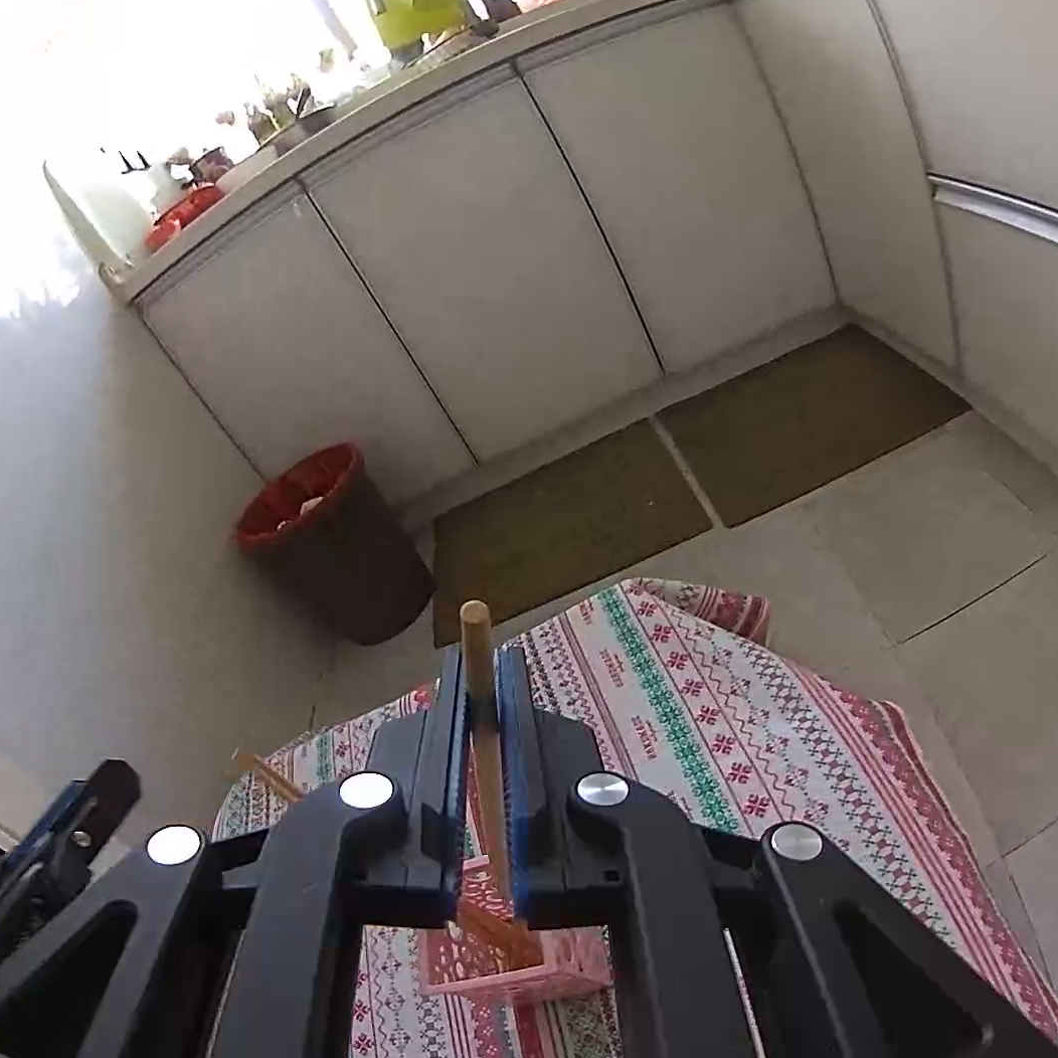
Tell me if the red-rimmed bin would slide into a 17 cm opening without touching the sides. No
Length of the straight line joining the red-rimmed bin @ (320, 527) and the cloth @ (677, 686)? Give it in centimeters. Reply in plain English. Just about 66.9 cm.
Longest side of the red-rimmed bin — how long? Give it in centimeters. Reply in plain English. Around 36.9 cm, longest side.
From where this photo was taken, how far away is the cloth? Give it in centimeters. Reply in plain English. 44.9 cm or so.
